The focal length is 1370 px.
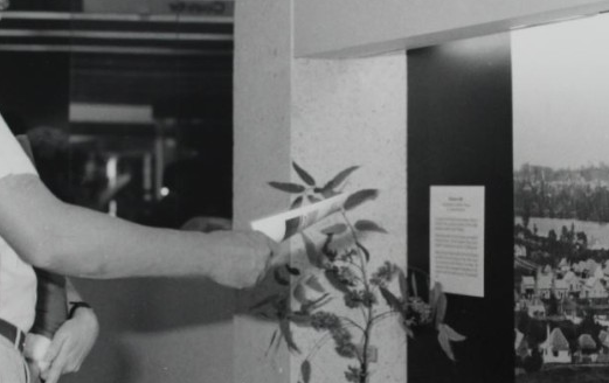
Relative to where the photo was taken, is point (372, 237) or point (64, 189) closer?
point (372, 237)

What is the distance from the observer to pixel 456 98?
3.29m

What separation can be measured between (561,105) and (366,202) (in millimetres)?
699

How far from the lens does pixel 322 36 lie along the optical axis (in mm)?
3357

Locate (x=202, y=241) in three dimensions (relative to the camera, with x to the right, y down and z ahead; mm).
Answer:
(-155, 76, 2098)

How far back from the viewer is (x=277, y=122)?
353 cm

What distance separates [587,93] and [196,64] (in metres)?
2.42

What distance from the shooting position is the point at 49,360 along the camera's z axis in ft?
7.49

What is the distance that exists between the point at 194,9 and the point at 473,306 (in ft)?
7.32

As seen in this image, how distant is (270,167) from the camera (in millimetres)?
3591

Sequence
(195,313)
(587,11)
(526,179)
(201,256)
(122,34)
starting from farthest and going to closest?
1. (122,34)
2. (195,313)
3. (526,179)
4. (587,11)
5. (201,256)

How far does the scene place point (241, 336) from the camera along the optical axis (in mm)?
3768

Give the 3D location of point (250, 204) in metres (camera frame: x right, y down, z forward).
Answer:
(-0.15, 0.04, 3.73)

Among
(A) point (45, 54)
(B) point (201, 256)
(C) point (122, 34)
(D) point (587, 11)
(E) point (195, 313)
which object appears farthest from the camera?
(A) point (45, 54)

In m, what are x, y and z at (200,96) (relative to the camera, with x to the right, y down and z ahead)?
(-0.38, -0.34, 4.99)

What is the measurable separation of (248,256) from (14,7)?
6.89 metres

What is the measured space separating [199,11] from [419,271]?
77.6 inches

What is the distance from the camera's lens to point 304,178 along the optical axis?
3287 millimetres

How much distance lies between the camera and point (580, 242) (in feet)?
9.40

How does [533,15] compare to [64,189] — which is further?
[64,189]

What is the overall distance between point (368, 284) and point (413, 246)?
17 cm

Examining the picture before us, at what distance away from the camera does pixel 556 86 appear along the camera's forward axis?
2923 millimetres

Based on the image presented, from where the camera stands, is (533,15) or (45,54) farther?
(45,54)
